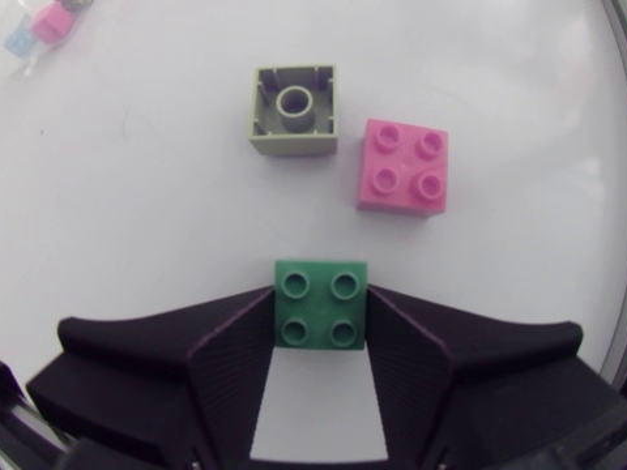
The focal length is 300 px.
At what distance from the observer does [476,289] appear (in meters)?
0.113

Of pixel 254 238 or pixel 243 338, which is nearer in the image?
pixel 243 338

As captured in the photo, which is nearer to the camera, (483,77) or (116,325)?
(116,325)

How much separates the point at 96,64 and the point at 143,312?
16.2 cm

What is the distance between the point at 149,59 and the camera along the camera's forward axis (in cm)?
12.8

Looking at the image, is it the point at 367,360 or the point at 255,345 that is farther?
the point at 367,360

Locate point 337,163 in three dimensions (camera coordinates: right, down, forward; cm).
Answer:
(1.0, -2.9, 11.9)

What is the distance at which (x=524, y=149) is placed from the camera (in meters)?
0.113

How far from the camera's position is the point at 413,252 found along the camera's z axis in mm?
115

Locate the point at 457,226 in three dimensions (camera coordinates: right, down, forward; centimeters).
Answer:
(6.1, -0.3, 11.5)

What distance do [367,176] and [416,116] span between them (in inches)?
1.79

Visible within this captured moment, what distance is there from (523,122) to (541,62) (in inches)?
2.13

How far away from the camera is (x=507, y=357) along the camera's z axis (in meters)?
0.037

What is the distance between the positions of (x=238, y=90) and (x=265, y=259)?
78 millimetres

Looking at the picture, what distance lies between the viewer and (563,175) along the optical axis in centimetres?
11.1

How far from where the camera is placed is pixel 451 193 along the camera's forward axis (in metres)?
0.115

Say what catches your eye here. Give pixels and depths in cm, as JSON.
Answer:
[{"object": "upturned olive-green brick", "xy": [294, 107], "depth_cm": 10.7}, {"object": "green duplo brick", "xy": [321, 299], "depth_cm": 10.0}, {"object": "red-pink brick", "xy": [406, 166], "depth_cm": 9.8}]

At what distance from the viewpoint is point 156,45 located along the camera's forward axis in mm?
129
